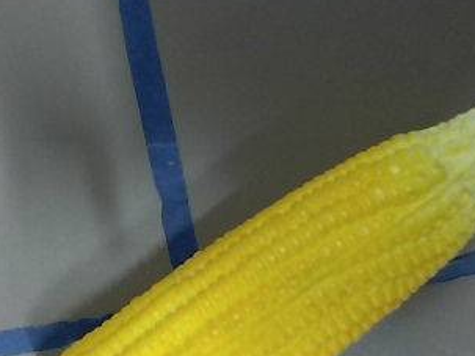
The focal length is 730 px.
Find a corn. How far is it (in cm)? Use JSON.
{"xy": [267, 305], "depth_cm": 20.9}
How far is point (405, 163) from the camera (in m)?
0.21
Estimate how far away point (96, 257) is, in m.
0.26
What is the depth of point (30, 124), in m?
0.24
